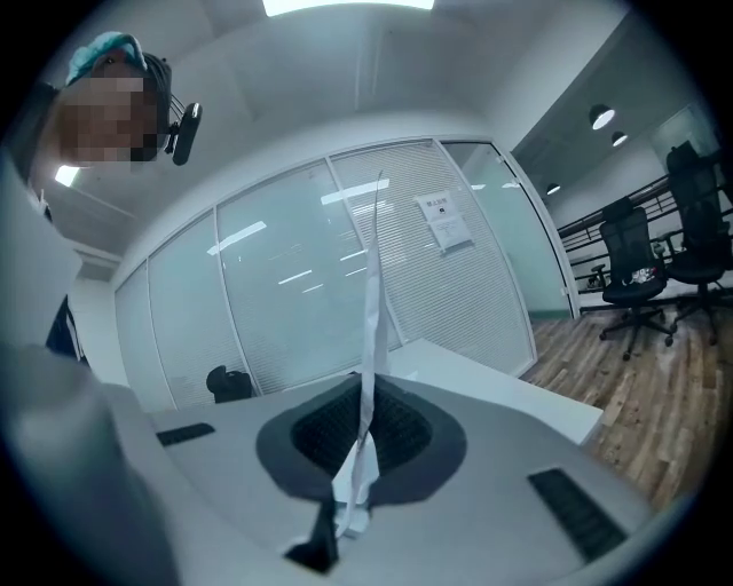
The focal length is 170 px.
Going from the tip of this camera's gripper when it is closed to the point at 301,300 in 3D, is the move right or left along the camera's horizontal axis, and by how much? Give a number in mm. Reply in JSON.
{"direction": "left", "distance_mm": 423}

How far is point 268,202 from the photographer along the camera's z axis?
3.986 ft

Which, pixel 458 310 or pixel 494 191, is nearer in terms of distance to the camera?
pixel 458 310

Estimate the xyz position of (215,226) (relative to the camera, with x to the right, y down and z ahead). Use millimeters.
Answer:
(-1293, -560, 1170)

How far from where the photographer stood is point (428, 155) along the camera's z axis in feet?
4.386

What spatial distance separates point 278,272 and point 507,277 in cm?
181.3

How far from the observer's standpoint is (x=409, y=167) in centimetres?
130.3

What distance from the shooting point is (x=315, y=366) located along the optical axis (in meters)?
1.076

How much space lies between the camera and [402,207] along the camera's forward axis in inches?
49.06

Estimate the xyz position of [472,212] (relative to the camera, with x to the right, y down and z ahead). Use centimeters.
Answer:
(91.9, -67.3, 127.2)

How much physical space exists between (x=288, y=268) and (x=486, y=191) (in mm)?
1935

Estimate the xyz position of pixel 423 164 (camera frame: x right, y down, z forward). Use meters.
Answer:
(0.523, -1.144, 1.316)

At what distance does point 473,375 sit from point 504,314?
42.67 inches

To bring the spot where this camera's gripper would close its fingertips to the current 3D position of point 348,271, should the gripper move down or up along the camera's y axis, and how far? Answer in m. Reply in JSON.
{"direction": "up", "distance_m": 0.181}

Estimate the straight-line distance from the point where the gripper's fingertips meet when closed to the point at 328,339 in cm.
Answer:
105.9

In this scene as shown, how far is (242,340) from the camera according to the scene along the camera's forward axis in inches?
42.44

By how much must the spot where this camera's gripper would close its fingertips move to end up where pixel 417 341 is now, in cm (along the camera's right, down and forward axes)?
(34.1, 27.4, 95.1)

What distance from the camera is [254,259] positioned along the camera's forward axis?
3.783ft

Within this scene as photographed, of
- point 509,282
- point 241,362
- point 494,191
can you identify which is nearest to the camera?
point 241,362

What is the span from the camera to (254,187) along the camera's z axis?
4.024ft

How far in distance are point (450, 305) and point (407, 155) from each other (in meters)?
1.376

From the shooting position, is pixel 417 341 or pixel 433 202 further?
pixel 433 202

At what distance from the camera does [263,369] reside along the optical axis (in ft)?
3.479

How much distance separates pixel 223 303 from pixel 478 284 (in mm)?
1956

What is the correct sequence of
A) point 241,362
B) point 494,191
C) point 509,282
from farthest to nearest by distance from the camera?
point 494,191
point 509,282
point 241,362

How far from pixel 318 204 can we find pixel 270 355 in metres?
1.162
